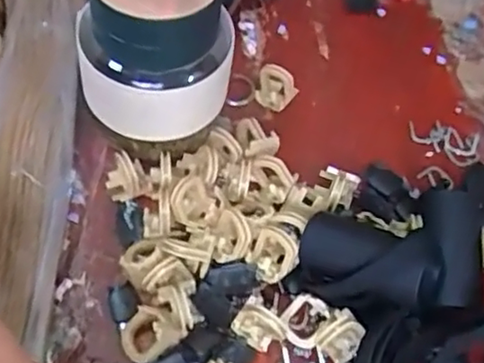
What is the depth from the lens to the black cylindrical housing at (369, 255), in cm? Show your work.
Opposite edges: (299, 250), (439, 275)
Physical size across the line of sight ≈ 6.8 cm
Size in the image = sqrt((439 - 299)^2 + (275 - 250)^2) = 142 px
Focal length ≈ 620 px
Distance = focal length * physical size / size in the image = 620 * 6.8 / 142 = 29.7 cm
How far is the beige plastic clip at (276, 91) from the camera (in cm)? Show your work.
Opposite edges: (259, 69), (294, 97)
Physical size across the line of sight ≈ 2.7 cm
Size in the image = sqrt((294 - 259)^2 + (97 - 69)^2) = 45 px
Distance = focal length * physical size / size in the image = 620 * 2.7 / 45 = 37.2 cm
